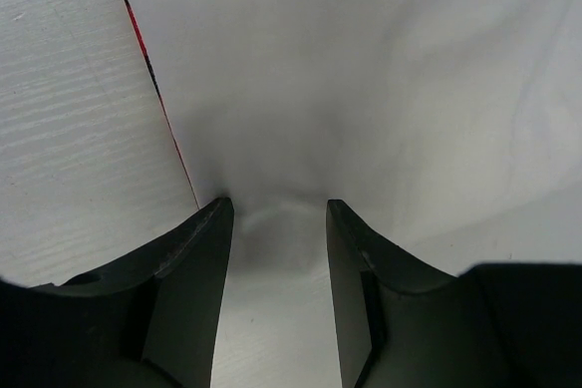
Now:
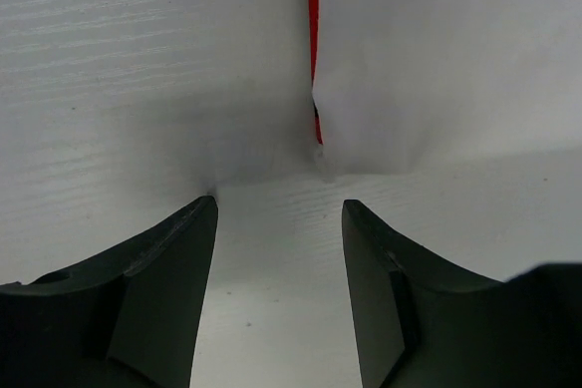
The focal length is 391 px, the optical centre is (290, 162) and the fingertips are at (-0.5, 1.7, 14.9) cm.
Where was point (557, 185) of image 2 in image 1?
[465, 247]
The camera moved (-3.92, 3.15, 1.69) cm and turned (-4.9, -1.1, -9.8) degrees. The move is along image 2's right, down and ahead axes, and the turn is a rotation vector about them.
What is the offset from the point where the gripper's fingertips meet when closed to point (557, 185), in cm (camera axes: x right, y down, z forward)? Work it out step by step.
Same point in image 1: (465, 247)
Lens distortion: small
Without the rotation = (465, 247) rotated by (4.9, 1.1, 9.8) degrees = (457, 242)
Disparity in x = 457 - 557 = -100 px
Pixels from centre = 457 - 290 = 167 px
Depth = (focal length * move right - pixels from centre * move ahead) / disparity = (391 * (-3.92) - 167 * 1.69) / (-100) = (-1532.72 - 282.23) / (-100) = -1814.95 / (-100) = 18.1 cm
Right of the camera = (x - centre x) * depth / focal length = (557 - 290) * 18.1 / 391 = 12.4 cm
Down from the camera = (y - centre y) * depth / focal length = (185 - 162) * 18.1 / 391 = 1.1 cm
Offset = (right, down, depth) - fingertips = (12.4, 1.1, 18.1) - (-0.5, 1.7, 14.9) = (12.9, -0.6, 3.2) cm
Between the fingers? no
